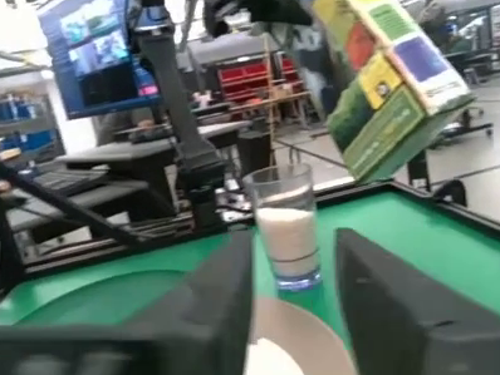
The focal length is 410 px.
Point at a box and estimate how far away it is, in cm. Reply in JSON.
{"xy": [387, 85], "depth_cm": 40.7}
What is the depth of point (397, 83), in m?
0.395
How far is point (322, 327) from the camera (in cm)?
42.6
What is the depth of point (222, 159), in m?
0.761
